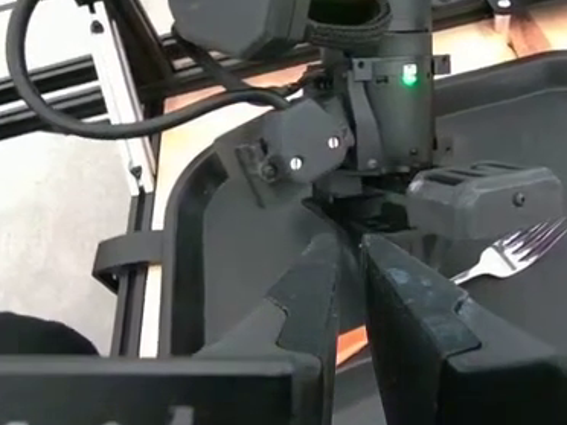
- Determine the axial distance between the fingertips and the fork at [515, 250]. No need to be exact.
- 17cm along the approach axis.
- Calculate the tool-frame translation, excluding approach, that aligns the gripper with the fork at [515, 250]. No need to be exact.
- It's 12cm to the right and 10cm down in the gripper's frame.
